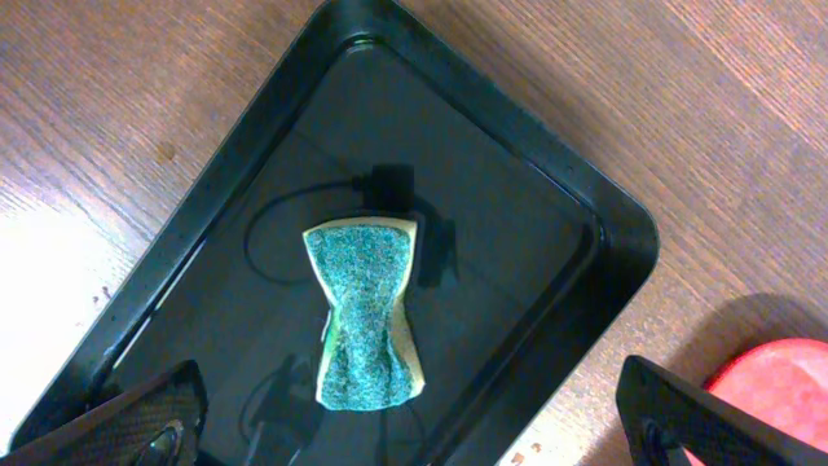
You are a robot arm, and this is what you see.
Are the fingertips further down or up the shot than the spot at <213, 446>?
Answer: up
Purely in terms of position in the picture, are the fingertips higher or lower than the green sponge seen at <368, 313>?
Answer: lower
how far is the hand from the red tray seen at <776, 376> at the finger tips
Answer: about 0.272 metres
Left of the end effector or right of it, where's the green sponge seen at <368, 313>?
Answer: left
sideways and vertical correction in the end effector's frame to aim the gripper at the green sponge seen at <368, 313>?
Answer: 0.021 metres left, 0.048 metres down
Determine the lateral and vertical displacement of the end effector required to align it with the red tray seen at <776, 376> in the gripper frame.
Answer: 0.218 metres right, 0.114 metres down
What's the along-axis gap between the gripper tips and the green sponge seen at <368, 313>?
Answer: about 0.090 metres
